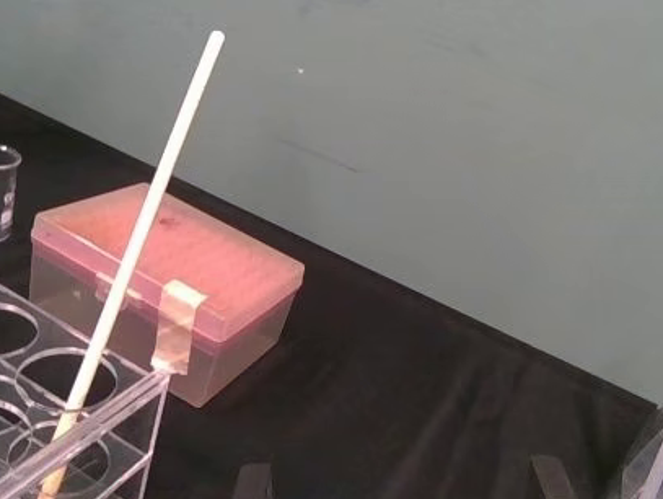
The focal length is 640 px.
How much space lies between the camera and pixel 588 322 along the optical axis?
2.381 ft

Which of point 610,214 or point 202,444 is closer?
point 202,444

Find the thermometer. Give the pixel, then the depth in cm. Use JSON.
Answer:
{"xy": [129, 258], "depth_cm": 21.2}

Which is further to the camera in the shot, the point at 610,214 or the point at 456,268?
the point at 456,268

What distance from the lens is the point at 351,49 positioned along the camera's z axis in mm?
734

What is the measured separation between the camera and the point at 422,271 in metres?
0.787

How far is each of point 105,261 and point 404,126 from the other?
0.494m

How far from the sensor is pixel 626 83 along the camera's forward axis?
2.086 feet

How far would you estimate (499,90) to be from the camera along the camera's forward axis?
68.6cm

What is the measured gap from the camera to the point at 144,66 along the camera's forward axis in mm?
845

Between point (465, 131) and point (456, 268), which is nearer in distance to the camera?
point (465, 131)

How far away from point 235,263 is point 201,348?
58mm

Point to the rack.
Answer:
[64, 467]

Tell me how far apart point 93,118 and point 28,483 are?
0.811 metres

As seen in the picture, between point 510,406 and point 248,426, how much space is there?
172 millimetres

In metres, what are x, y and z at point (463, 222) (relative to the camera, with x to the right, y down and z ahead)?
(0.155, -0.031, 0.747)

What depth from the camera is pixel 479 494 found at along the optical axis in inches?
12.63

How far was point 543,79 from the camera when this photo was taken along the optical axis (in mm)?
665

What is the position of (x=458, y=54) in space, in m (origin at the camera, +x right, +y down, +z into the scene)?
(0.138, -0.211, 0.691)
